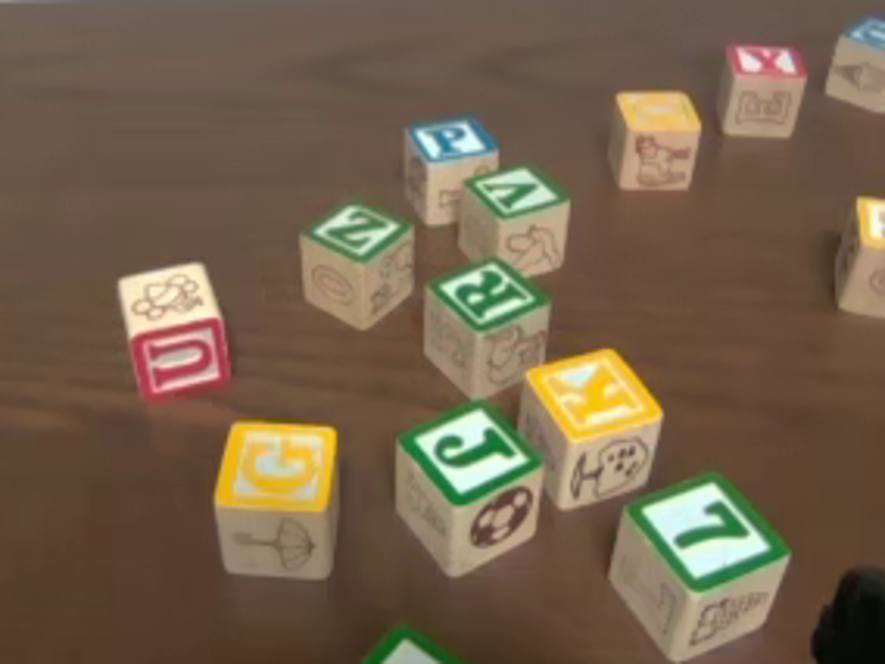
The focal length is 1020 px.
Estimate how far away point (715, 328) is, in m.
0.353
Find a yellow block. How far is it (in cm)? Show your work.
Position in the image: (282, 456)
Edge pixels: (222, 462), (331, 471)
Span in the image = sqrt((331 - 222)**2 + (471 - 462)**2) = 109 px
True span ~ 3.0 cm
Depth = focal length * true span / span in the image = 1020 * 3.0 / 109 = 28.1 cm
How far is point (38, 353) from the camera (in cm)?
35.8
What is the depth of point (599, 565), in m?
0.278
